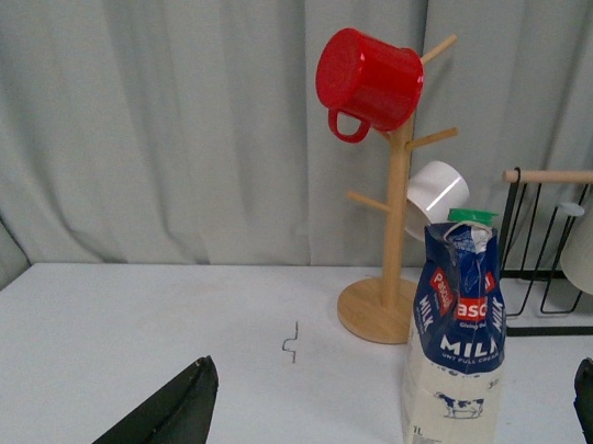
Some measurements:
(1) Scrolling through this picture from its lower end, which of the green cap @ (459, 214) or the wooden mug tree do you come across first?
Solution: The wooden mug tree
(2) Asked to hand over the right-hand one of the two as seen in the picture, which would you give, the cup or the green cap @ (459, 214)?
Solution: The green cap
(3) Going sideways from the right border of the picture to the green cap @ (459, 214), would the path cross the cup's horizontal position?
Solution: No
